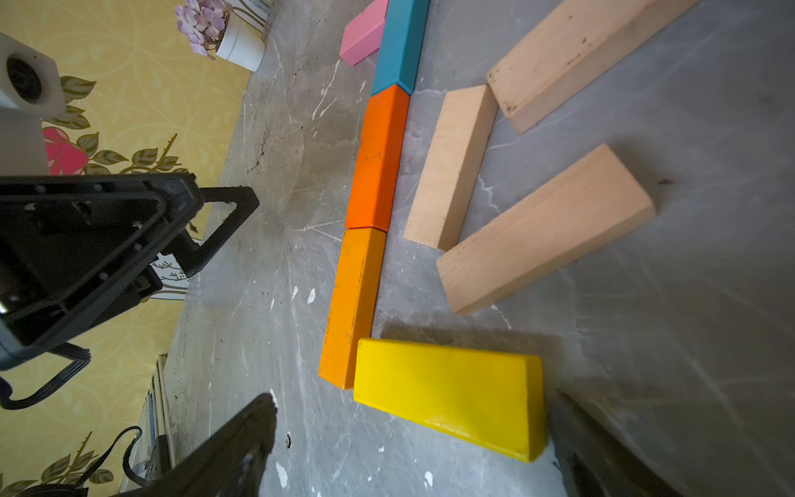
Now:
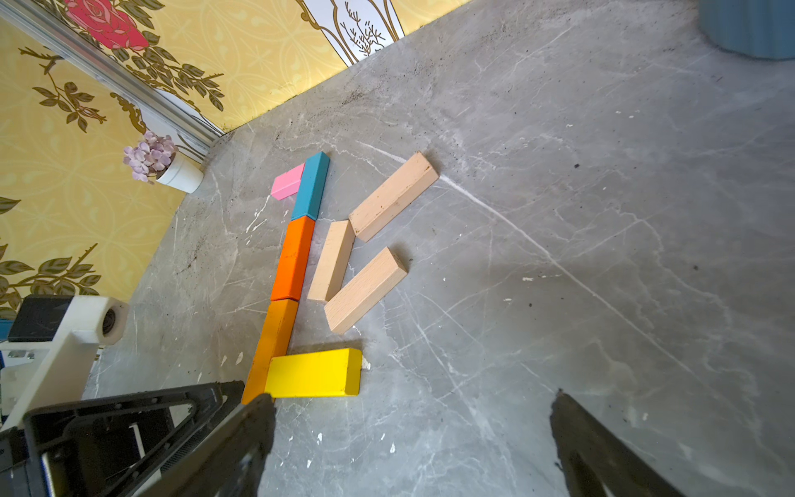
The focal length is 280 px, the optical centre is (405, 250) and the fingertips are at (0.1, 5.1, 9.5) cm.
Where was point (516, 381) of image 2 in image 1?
out of view
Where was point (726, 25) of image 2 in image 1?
out of view
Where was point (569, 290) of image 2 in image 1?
out of view
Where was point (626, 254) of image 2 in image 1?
out of view
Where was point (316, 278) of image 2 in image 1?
[419, 201]
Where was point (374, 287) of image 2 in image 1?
[572, 241]
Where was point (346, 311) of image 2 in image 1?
[491, 281]
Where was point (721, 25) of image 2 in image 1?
out of view
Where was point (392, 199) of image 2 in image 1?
[620, 17]
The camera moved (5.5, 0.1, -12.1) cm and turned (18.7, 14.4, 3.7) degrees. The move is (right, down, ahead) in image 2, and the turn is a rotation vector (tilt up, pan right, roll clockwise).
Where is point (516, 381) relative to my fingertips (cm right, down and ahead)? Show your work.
In image 1: out of view, so can't triangulate
Depth by eye ≈ 16.0 cm
Right of the camera ≈ 6.3 cm
Down from the camera ≈ 7.0 cm
Offset = (right, down, depth) - fingertips = (6.3, 7.0, 16.0) - (0.1, 5.1, 9.5) = (6.2, 1.9, 6.5) cm
Is that point where the fingertips would close? no
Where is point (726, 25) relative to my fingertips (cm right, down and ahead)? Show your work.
In image 1: out of view, so can't triangulate
Depth by eye ≈ 15.8 cm
Right of the camera ≈ 18.1 cm
Down from the camera ≈ -12.0 cm
Offset = (right, down, depth) - fingertips = (18.1, -12.0, 15.8) - (0.1, 5.1, 9.5) = (18.0, -17.1, 6.3) cm
Is that point where the fingertips would close? no
